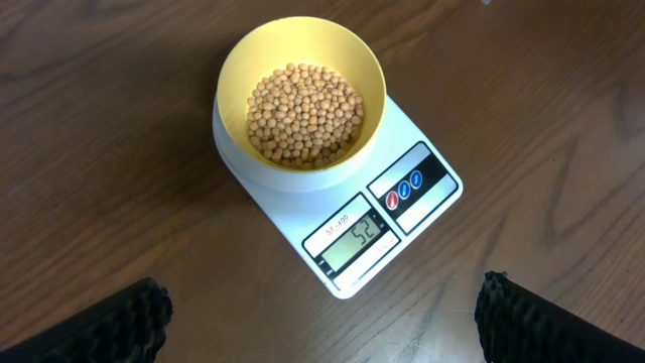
the display located at <355, 239> / the spot at pixel <486, 269> distance: 12.6 cm
distance from the white scale located at <301, 206> to the pale yellow-green bowl located at <301, 61>: 12.2 cm
direct distance the spot at pixel <286, 318>–the spot at pixel <469, 133>: 24.2 cm
distance from camera to the white scale located at <301, 206>: 27.3 cm
the pale yellow-green bowl located at <301, 61> distance to camera: 27.6 cm
the display located at <355, 239> distance from lens: 27.5 cm
depth of the spot at pixel <19, 114>: 30.1 cm
